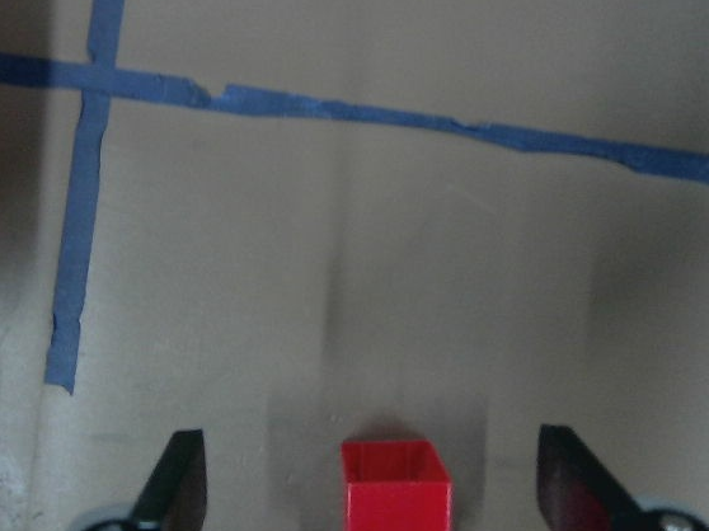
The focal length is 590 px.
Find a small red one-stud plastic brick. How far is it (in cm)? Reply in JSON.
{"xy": [397, 480], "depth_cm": 17.6}
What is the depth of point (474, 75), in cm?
19.8
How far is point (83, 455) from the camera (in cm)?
20.1
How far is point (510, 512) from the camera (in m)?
0.207
